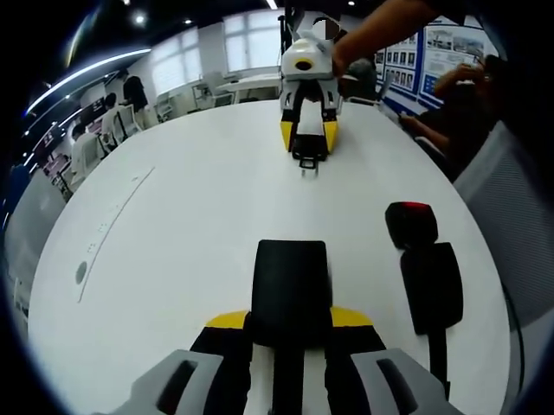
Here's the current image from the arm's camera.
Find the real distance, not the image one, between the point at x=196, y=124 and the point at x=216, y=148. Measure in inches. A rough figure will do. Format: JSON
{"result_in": 10}
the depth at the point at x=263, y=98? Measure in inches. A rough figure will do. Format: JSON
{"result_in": 76}
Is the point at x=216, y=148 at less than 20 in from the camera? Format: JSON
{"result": true}
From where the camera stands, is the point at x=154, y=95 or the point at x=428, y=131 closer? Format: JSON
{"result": "point at x=428, y=131"}
